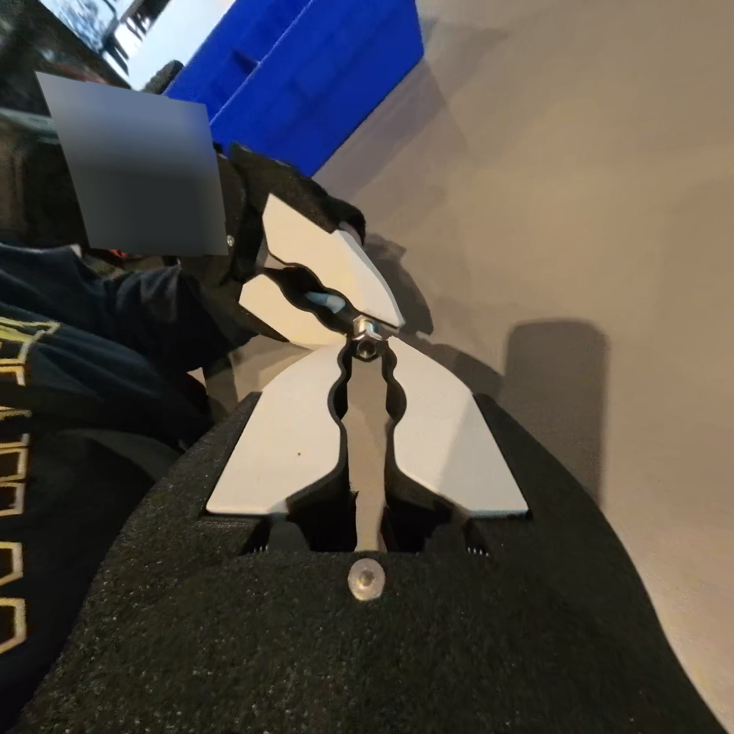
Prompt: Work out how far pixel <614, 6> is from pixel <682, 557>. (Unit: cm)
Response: I get 36.5 centimetres.

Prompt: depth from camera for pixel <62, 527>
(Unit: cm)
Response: It's roughly 15.1 centimetres from the lens.

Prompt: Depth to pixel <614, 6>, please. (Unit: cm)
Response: I'd say 22.9 centimetres.

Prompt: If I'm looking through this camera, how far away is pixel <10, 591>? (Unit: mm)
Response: Close to 127 millimetres.

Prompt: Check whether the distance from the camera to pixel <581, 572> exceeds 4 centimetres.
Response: Yes.

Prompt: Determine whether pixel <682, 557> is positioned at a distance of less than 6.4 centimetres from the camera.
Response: No.

